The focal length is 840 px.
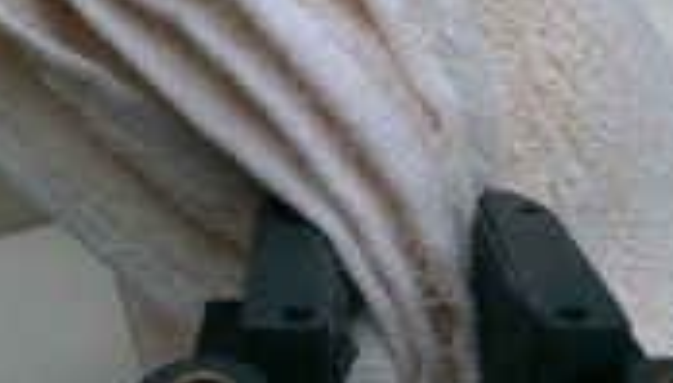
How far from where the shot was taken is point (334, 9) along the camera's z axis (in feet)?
0.318

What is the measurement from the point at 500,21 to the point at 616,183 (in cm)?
2.8

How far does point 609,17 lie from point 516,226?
0.039 m

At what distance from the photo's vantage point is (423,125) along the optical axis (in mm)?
97

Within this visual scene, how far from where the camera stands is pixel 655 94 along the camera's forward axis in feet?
0.387

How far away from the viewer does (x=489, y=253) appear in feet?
0.296

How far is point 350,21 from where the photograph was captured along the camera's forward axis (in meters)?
0.097

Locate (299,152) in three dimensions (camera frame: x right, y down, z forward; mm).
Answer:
(-4, -4, 91)

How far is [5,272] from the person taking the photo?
0.361 m

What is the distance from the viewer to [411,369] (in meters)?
0.093

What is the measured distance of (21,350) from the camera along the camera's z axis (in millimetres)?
332

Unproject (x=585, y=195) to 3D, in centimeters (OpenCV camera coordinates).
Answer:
(3.4, 0.1, 11.5)

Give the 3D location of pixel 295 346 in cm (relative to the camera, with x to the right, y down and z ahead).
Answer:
(-0.4, 1.4, 7.5)

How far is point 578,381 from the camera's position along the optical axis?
2.99 inches
